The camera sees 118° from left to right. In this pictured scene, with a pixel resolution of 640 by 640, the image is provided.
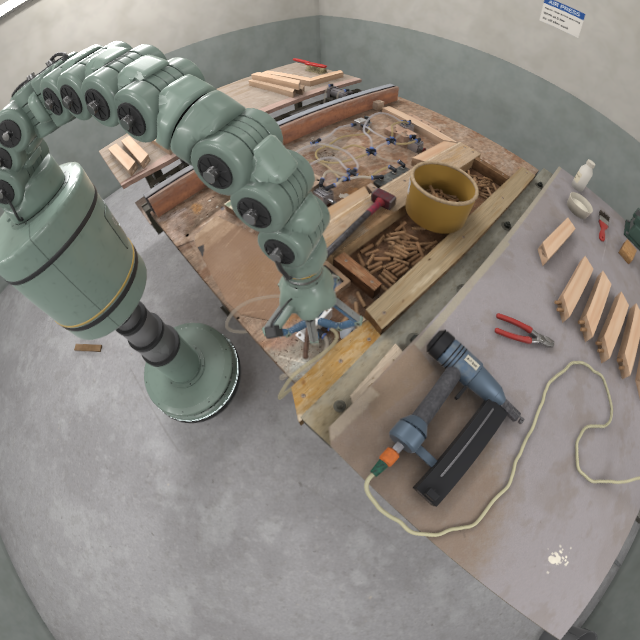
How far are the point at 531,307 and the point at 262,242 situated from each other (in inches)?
27.05

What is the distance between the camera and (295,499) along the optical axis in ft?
3.968

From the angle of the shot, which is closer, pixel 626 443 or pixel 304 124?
pixel 626 443

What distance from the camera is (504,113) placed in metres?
1.831

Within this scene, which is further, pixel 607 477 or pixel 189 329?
pixel 189 329

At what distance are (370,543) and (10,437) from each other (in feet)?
7.704

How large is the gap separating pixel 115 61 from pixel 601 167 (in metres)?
2.775

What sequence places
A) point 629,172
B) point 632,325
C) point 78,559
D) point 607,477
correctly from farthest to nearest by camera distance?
point 629,172
point 78,559
point 632,325
point 607,477

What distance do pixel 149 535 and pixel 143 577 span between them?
9.95 inches

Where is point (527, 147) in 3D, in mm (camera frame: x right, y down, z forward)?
(1699, -1413, 1883)

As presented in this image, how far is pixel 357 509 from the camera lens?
1.180 m

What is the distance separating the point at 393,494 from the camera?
498mm

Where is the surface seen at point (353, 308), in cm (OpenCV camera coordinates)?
(8.1, -2.8, 75.0)

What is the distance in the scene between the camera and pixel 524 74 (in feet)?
4.756

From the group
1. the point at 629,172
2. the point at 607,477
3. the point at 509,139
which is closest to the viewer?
the point at 607,477

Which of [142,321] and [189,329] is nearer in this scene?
[142,321]

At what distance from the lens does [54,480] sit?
1177 mm

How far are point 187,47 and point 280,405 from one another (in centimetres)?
292.0

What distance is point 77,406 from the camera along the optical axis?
1398mm

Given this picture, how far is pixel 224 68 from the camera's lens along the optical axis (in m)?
2.170

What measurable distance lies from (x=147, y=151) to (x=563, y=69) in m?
2.683

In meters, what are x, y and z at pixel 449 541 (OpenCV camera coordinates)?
(0.242, 0.414, 0.445)

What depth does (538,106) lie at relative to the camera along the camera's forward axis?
1557 mm
